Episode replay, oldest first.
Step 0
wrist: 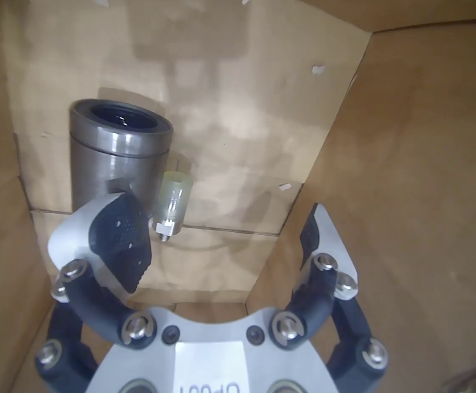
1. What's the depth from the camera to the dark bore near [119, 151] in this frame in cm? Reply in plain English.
That's 9.1 centimeters.
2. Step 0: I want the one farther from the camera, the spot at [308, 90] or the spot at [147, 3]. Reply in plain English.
The spot at [308, 90] is the more distant one.
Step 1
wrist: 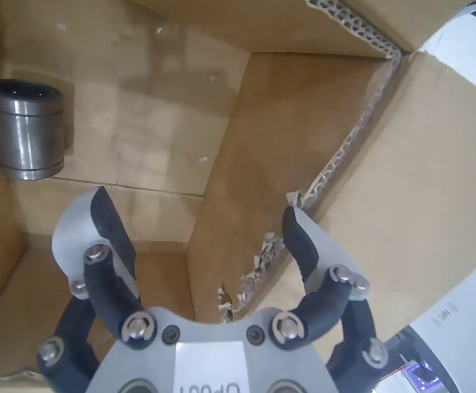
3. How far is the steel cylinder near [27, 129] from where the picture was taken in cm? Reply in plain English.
Roughly 12.9 centimeters.
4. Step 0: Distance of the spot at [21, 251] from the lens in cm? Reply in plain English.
The camera is 14.0 centimeters from the spot at [21, 251].
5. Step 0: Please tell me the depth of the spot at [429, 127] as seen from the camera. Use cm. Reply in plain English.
The spot at [429, 127] sits about 9.8 centimeters away.
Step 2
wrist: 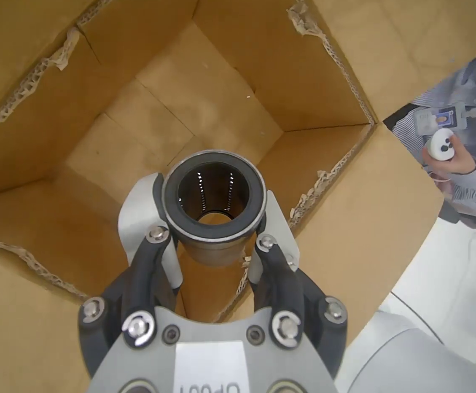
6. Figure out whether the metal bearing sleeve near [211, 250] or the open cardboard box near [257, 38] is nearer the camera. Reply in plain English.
The metal bearing sleeve is closer to the camera.
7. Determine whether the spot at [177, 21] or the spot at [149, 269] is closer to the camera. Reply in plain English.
The spot at [149, 269] is the nearer one.
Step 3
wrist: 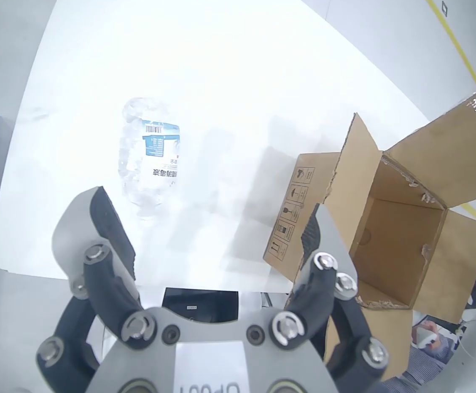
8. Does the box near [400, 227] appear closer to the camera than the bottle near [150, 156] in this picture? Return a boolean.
False
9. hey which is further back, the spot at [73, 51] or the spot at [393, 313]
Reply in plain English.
The spot at [393, 313] is deeper.
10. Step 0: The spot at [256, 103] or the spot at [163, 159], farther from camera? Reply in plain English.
The spot at [256, 103] is the more distant one.
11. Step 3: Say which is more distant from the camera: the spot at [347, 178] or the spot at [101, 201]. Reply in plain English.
The spot at [347, 178] is further.
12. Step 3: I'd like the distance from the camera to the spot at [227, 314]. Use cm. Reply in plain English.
The camera is 80.8 centimeters from the spot at [227, 314].
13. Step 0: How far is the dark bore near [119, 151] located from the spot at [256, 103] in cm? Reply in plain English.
Just about 9.5 centimeters.
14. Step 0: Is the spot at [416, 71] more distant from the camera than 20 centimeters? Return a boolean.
False
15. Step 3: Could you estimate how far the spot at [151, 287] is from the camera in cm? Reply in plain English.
33.7 centimeters.
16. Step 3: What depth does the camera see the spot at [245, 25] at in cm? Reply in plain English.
33.8 centimeters or so.
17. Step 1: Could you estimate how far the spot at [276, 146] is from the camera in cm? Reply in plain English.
I'd estimate 15.5 centimeters.
